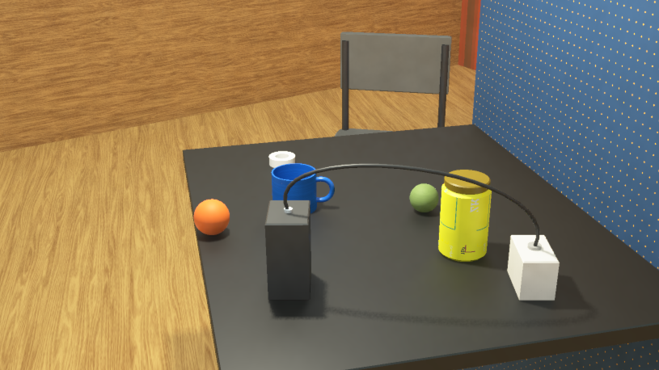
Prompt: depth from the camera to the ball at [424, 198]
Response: Around 1.48 m.

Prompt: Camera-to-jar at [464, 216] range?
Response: Around 1.29 m.

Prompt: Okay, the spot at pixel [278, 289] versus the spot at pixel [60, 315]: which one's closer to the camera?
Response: The spot at pixel [278, 289].

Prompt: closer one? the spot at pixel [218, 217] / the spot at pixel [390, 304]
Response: The spot at pixel [390, 304].

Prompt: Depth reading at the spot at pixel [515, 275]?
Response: Around 1.24 m.

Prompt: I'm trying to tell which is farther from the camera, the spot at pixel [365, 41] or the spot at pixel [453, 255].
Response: The spot at pixel [365, 41].

